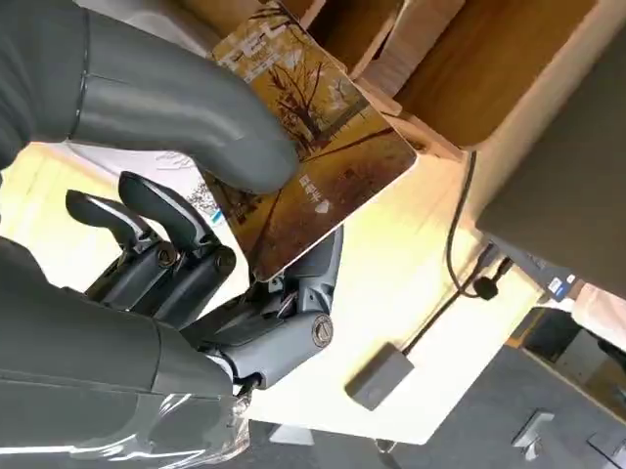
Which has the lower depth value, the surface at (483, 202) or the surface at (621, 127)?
The surface at (621, 127) is closest.
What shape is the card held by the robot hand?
Rectangular with rounded corners
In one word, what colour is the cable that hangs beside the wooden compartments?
Black
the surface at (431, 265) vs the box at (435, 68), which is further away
The surface at (431, 265) is the farther one.
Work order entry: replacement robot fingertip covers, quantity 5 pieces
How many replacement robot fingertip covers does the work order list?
The work order lists 5 pieces.
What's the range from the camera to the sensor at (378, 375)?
Looks like 437 mm.
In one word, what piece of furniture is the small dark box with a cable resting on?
Table
